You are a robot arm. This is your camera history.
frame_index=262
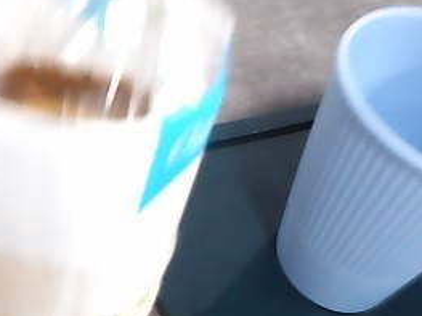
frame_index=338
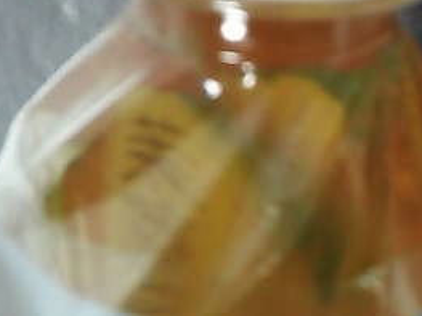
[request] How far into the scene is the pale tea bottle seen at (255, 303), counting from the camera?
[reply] 15.4 cm from the camera.
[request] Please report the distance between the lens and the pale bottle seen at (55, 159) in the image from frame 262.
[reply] Depth: 13.0 cm.
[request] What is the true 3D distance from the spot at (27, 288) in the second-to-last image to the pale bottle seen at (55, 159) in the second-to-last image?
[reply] approx 4.4 cm
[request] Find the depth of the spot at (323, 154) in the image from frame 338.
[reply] 19.6 cm, roughly.
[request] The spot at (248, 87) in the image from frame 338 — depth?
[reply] Its depth is about 20.6 cm.
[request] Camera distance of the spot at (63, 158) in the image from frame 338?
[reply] 19.8 cm or so.
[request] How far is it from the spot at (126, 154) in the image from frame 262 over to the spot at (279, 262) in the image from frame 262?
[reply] Straight line: 20.0 cm.
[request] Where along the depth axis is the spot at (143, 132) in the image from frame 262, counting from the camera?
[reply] 13.1 cm or so.
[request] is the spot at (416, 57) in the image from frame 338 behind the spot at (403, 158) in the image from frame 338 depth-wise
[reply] Yes
